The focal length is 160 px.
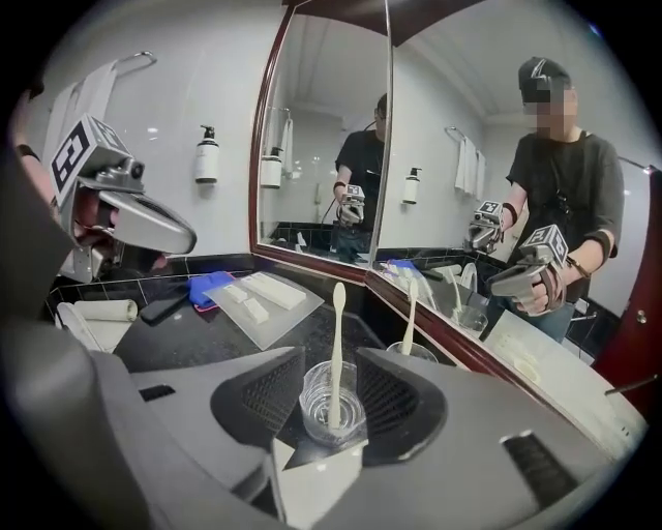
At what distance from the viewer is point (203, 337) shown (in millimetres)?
257

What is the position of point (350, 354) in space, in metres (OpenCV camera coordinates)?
(0.034, 0.167, 0.280)

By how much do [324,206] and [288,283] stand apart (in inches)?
53.88

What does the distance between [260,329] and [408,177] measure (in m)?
0.78

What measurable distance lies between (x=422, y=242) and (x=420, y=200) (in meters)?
0.25

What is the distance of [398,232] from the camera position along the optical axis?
0.72 meters

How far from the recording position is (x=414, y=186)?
58.9cm

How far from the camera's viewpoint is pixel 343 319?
1.236 feet

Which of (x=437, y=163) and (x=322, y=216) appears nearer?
(x=437, y=163)

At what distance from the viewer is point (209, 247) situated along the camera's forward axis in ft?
1.40

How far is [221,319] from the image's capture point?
0.32m

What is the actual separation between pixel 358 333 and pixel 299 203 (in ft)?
4.87

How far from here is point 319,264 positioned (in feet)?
1.27

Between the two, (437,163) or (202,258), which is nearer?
(202,258)

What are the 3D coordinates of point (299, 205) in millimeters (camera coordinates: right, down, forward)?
(-338, -650, 1516)

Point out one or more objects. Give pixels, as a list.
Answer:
- cup [350,417]
- toothbrush [337,347]

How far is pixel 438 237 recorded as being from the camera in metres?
0.89

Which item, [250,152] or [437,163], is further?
[437,163]
